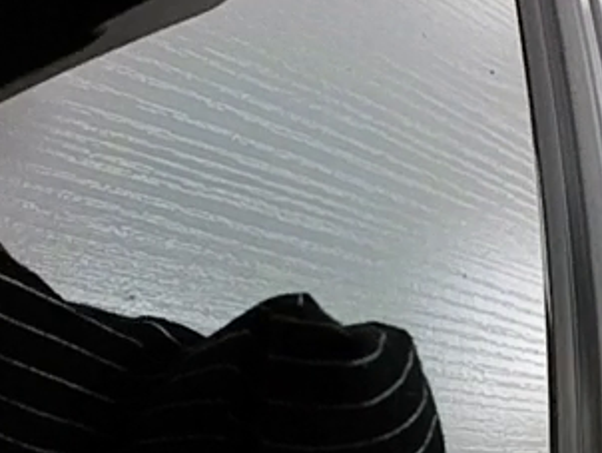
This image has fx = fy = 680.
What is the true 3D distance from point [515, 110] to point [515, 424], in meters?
I'd say 0.100 m.
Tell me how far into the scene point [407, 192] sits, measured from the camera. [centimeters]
I'd say 16.9 cm.
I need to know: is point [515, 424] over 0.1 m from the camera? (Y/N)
Y
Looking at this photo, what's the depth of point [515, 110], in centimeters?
I'd say 21.3 cm.
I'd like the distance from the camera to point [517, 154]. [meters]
That's 0.207 m.
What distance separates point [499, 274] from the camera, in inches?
Depth: 7.3 in.
